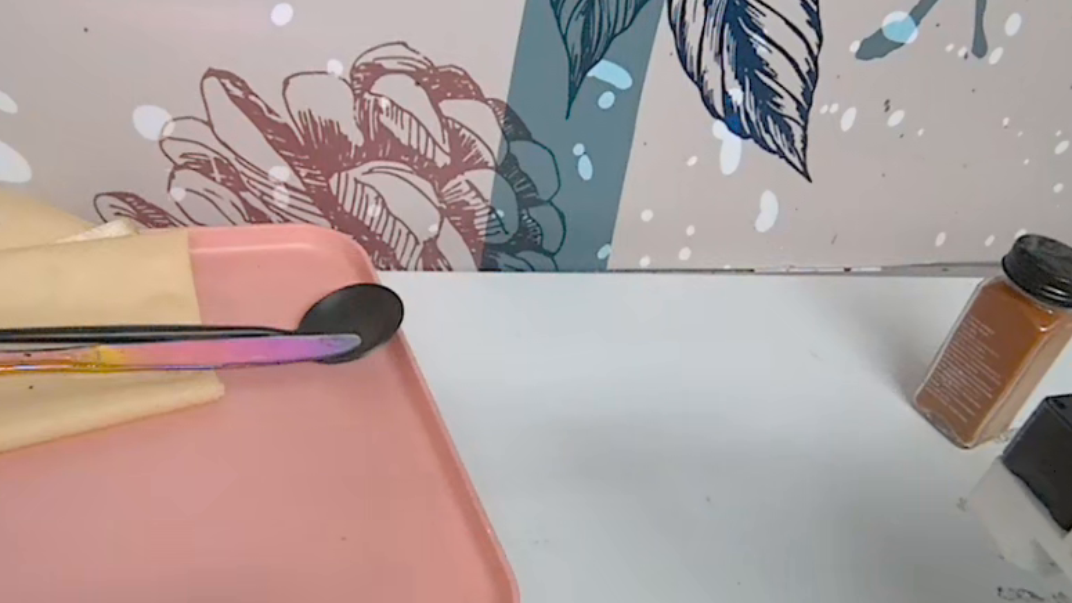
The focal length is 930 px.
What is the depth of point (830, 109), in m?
0.605
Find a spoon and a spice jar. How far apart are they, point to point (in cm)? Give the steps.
Spoon: pixel (353, 322), depth ≈ 46.0 cm
Spice jar: pixel (1025, 311), depth ≈ 46.9 cm
Offset in the image plane ≈ 33.7 cm
Depth offset = 46.9 - 46.0 = 0.9 cm
Straight-line distance = √(offset in the image plane² + depth offset²) = √(33.7² + 0.9²) = 33.7 cm
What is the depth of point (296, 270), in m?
0.497
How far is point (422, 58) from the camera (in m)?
0.499
